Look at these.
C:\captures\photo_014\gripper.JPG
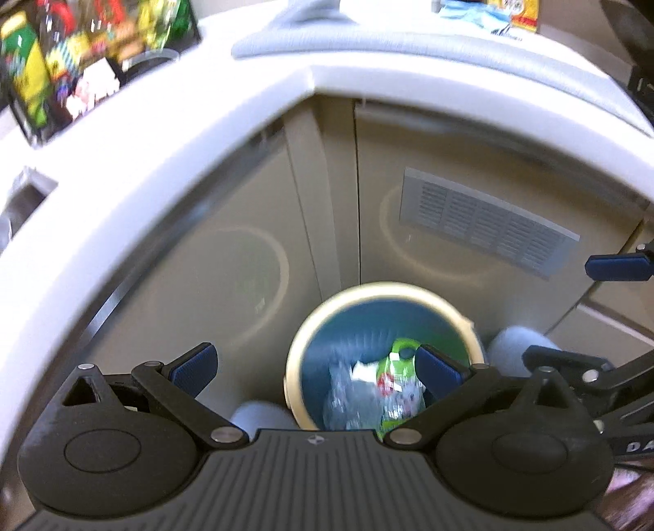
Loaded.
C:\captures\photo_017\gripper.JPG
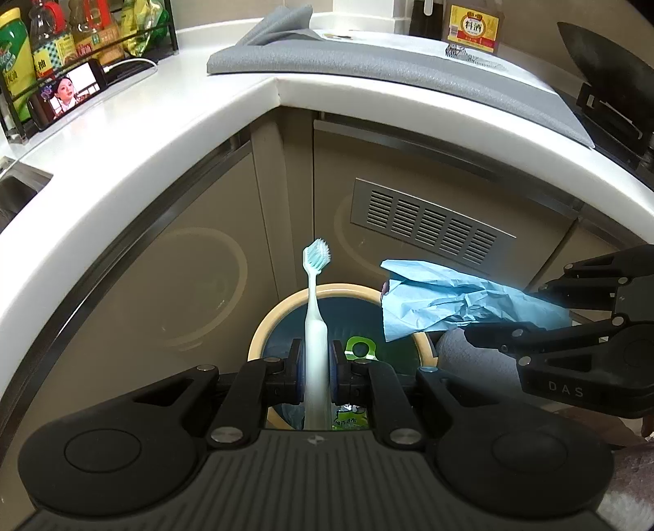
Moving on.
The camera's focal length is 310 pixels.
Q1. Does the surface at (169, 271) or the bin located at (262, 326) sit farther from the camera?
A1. The bin located at (262, 326)

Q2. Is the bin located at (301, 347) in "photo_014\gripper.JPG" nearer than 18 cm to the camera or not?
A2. No

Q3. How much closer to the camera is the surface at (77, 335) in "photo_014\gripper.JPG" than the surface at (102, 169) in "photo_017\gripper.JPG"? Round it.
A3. 4 cm

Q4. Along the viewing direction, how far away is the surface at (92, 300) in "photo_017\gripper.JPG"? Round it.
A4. Around 19 cm

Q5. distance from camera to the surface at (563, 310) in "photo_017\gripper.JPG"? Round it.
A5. Around 14 cm

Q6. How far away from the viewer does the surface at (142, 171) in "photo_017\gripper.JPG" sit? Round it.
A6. Around 20 cm

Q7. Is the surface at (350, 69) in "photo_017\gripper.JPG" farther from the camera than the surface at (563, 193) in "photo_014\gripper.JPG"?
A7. Yes

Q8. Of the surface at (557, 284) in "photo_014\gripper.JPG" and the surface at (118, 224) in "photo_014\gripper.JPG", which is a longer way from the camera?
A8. The surface at (557, 284) in "photo_014\gripper.JPG"

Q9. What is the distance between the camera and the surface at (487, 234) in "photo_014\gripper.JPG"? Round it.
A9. Around 34 cm

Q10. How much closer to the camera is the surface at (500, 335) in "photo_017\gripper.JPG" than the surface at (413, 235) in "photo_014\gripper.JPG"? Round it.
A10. 26 cm

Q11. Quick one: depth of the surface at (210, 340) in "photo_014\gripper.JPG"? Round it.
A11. Around 30 cm

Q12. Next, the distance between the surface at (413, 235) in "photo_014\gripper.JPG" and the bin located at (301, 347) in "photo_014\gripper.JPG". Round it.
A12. Around 22 cm

